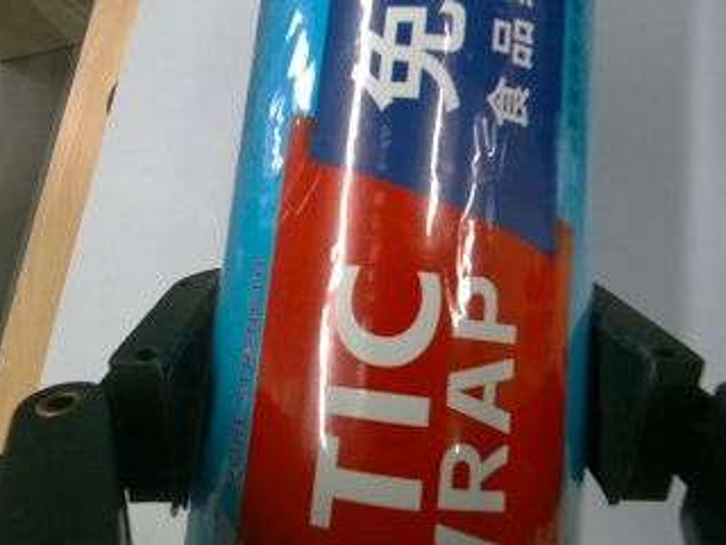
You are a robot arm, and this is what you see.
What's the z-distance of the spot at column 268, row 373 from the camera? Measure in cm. Estimated at 6.9 centimetres.
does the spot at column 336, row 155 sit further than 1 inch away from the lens Yes
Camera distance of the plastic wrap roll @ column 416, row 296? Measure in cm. Depth: 6.7 centimetres.
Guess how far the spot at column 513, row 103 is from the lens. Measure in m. That's 0.073 metres.
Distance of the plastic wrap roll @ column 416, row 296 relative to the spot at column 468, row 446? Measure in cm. 2.1 centimetres or so.
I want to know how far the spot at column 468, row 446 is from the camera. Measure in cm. Looks like 6.5 centimetres.
